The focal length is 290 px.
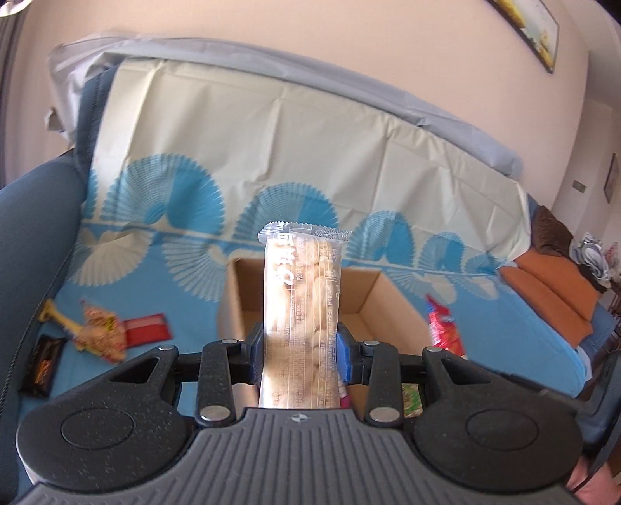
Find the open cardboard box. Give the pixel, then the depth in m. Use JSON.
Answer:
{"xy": [391, 307], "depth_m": 0.486}

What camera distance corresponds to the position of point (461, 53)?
2.575 ft

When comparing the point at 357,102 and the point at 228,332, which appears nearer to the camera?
the point at 228,332

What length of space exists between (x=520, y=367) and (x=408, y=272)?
46.2 cm

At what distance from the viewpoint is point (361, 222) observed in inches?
30.29

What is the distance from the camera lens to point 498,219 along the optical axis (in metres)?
1.024

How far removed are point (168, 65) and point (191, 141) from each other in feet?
0.688

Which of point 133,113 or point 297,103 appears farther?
point 297,103

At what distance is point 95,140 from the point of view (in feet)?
1.570

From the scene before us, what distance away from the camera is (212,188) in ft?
1.932

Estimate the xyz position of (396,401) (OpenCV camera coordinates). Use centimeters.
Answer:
(2.4, 3.6, 6.4)

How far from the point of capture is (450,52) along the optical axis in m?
0.776

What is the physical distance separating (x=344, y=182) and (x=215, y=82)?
1.331ft

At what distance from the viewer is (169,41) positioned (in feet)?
1.580

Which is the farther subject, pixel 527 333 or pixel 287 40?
pixel 527 333

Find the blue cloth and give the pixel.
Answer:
(186, 350)

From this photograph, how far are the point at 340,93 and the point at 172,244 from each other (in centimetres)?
55.7

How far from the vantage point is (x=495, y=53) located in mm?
813

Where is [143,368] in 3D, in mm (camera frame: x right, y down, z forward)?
(-51, 35, 78)
